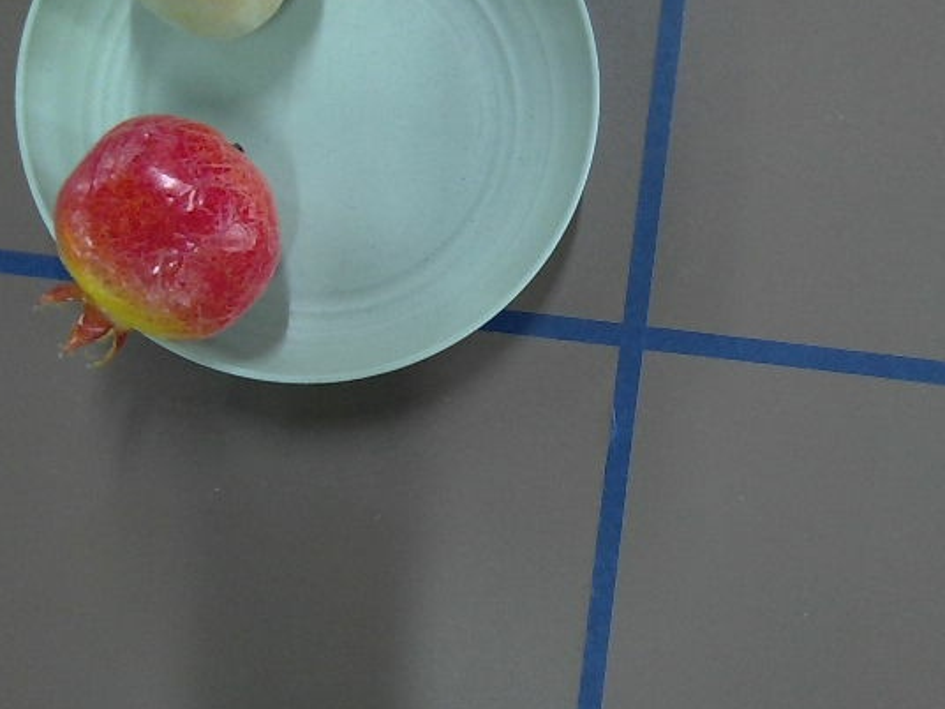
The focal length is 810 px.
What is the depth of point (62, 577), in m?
0.348
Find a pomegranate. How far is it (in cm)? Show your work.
Position in the image: (168, 226)
Edges: (163, 115), (163, 339)
Apparent size = 339 − 115 = 224 px
Real size ≈ 7.8 cm
Depth = focal length × real size ÷ apparent size = 810 × 7.8 ÷ 224 = 28.2 cm
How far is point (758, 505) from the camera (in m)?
0.352
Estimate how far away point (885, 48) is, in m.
0.356
